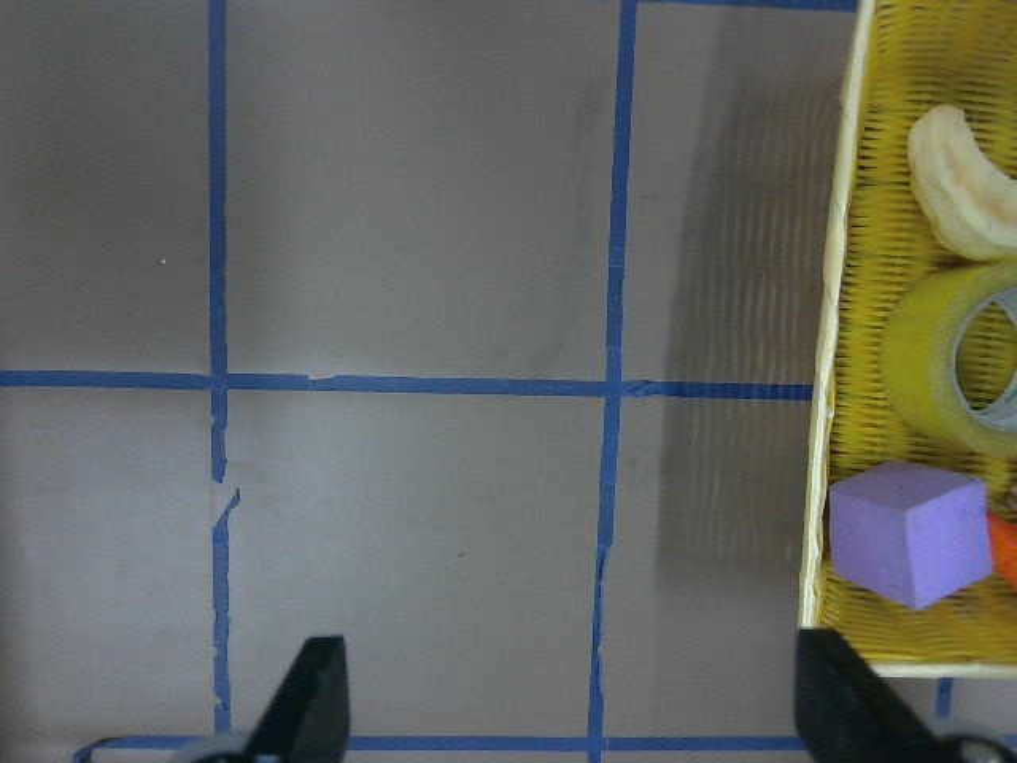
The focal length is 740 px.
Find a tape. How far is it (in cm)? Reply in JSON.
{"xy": [927, 326], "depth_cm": 41.7}
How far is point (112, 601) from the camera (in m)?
0.465
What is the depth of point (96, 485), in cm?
45.6
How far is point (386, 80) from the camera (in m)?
0.436
